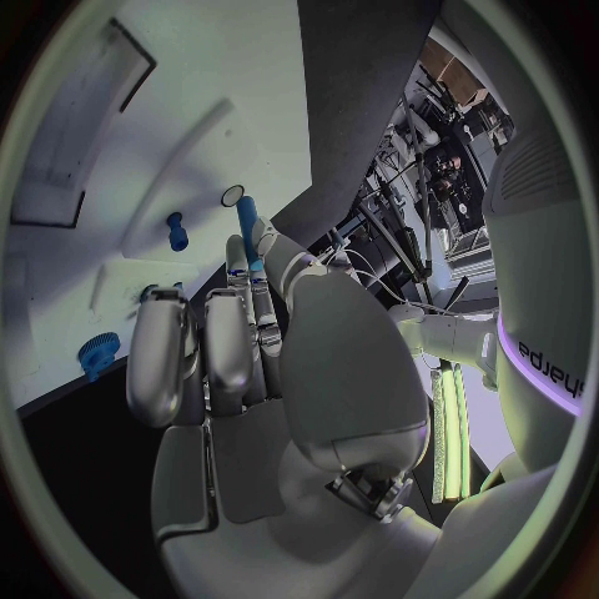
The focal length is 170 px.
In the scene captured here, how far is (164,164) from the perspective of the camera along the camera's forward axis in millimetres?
64

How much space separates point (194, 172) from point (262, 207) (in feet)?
0.346

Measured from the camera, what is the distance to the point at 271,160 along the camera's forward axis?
12.7 cm

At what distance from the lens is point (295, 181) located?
184mm

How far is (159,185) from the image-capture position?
7.1 cm

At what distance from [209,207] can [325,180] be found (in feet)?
0.611

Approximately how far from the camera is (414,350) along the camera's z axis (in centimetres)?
37.2

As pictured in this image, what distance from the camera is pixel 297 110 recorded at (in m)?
0.096

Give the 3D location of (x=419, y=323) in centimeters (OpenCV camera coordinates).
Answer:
(32.6, 5.2, 36.4)

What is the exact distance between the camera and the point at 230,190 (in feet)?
0.393

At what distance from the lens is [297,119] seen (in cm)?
10.3

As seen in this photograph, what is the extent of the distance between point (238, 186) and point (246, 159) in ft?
0.072

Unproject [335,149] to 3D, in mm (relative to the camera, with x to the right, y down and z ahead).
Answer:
(50, -150, 175)

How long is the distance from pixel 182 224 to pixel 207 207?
0.074 feet

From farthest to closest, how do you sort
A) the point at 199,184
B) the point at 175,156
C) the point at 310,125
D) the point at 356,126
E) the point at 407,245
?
the point at 407,245
the point at 356,126
the point at 310,125
the point at 199,184
the point at 175,156

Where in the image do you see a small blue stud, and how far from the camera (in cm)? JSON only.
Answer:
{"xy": [179, 230], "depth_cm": 9.5}

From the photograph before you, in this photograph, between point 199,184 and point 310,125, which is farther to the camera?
point 310,125

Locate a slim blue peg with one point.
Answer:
(248, 227)

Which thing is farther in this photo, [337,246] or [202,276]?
[337,246]
